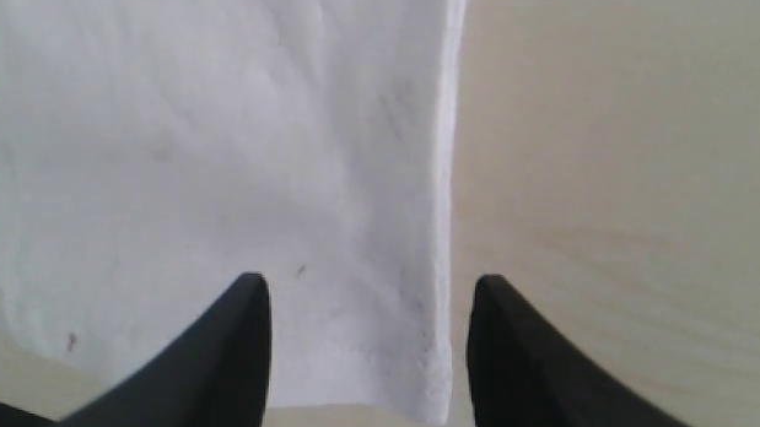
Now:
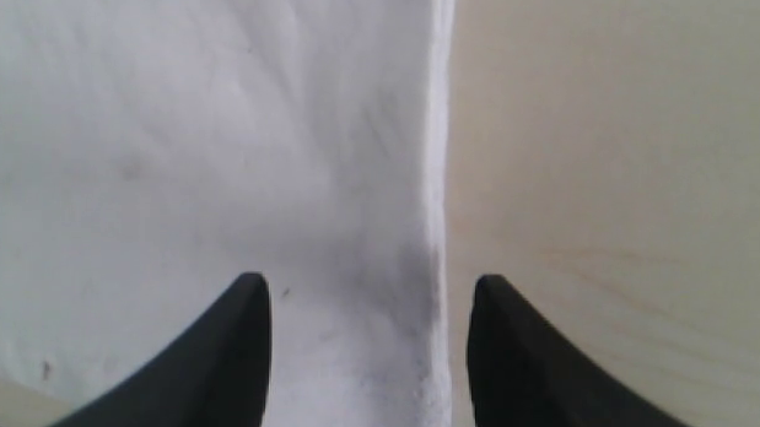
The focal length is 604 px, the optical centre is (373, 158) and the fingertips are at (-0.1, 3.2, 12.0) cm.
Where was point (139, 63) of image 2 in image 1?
[175, 51]
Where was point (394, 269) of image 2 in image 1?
[402, 247]
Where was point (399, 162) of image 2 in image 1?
[411, 145]
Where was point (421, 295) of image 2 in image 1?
[427, 270]
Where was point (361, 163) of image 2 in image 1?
[376, 146]
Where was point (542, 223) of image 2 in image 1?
[540, 205]
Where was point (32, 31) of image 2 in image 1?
[78, 19]
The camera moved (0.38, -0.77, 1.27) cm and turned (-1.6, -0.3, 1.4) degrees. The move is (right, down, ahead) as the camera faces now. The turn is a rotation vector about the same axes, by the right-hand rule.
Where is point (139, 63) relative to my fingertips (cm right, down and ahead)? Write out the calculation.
In image 1: (175, 51)
Lens distortion: small
With the camera's turn undone = (175, 51) rotated by (1.6, 0.3, -1.4) degrees = (175, 39)
Shift in x = 175 - 139 = 36 px
Pixels from centre = 175 - 373 = -198 px
Depth = (focal length * move right - pixels from centre * move ahead) / shift = (604 * 0.38 - (-198) * 1.27) / 36 = (229.52 - (-251.46)) / 36 = 480.98 / 36 = 13.4 cm
Right of the camera = (x - centre x) * depth / focal length = (139 - 373) * 13.4 / 604 = -5.2 cm
Down from the camera = (y - centre y) * depth / focal length = (63 - 158) * 13.4 / 604 = -2.1 cm
Offset = (right, down, depth) - fingertips = (-5.2, -2.1, 13.4) - (-0.1, 3.2, 12.0) = (-5.1, -5.3, 1.4) cm
Between the fingers? no
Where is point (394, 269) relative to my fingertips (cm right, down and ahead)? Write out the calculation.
In image 1: (402, 247)
Lens distortion: small
With the camera's turn undone = (402, 247) rotated by (1.6, 0.3, -1.4) degrees = (407, 229)
Shift in y = 229 - 269 = -40 px
Pixels from centre = 229 - 158 = 71 px
Depth = (focal length * move down - pixels from centre * move ahead) / shift = (604 * (-0.77) - 71 * 1.27) / (-40) = (-465.08 - 90.17) / (-40) = -555.25 / (-40) = 13.9 cm
Right of the camera = (x - centre x) * depth / focal length = (394 - 373) * 13.9 / 604 = 0.5 cm
Down from the camera = (y - centre y) * depth / focal length = (269 - 158) * 13.9 / 604 = 2.6 cm
Offset = (right, down, depth) - fingertips = (0.5, 2.6, 13.9) - (-0.1, 3.2, 12.0) = (0.6, -0.6, 1.9) cm
Between the fingers? no
